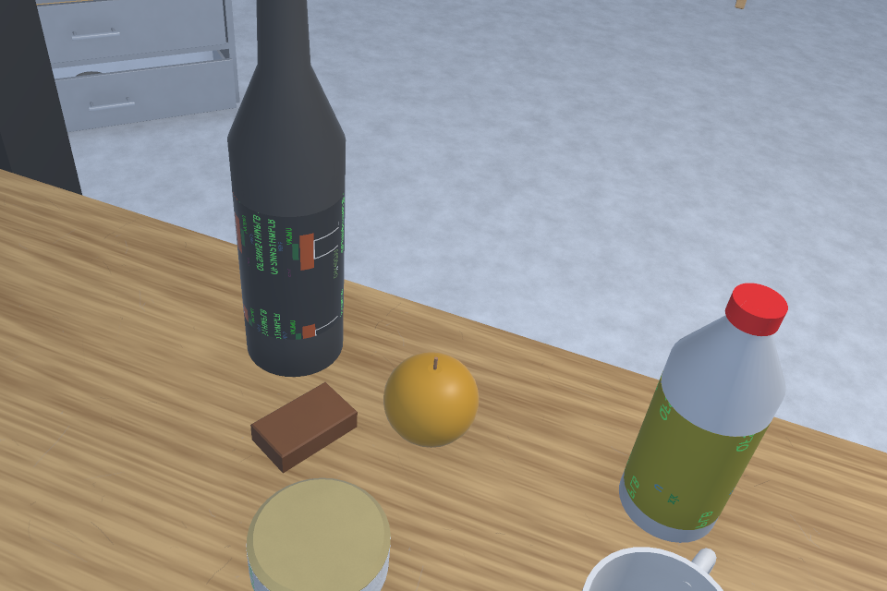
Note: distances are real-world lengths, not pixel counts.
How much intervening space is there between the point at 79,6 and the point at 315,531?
1.81 metres

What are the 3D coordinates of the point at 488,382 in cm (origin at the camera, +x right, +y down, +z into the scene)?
(3.5, 6.9, 62.4)

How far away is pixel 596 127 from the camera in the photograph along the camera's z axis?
231.2 cm

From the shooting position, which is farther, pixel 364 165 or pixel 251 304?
pixel 364 165

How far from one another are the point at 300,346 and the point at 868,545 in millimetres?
421

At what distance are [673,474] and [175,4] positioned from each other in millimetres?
1884

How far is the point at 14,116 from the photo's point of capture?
143.8 cm

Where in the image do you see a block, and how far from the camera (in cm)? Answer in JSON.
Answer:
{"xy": [303, 427], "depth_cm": 55.0}

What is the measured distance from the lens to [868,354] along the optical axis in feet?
5.44

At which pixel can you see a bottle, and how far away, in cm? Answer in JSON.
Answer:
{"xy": [706, 418], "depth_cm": 45.4}

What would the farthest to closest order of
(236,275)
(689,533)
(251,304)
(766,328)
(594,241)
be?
(594,241)
(236,275)
(251,304)
(689,533)
(766,328)

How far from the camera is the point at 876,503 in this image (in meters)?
0.57

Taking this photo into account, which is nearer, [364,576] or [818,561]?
[364,576]

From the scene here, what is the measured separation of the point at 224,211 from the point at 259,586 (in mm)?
1477

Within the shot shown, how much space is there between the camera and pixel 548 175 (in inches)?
82.00

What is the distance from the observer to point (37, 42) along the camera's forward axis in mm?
1437

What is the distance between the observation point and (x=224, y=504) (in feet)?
1.70

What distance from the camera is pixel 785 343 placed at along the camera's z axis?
1659 millimetres

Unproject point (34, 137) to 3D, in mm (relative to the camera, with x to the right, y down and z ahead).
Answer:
(-773, -300, 1498)
